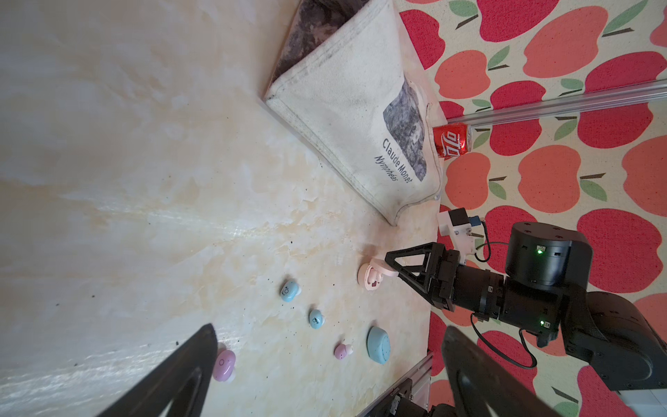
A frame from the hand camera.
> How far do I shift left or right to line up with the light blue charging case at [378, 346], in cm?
8.4 to the right
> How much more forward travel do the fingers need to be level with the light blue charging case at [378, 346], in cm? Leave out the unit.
18.7
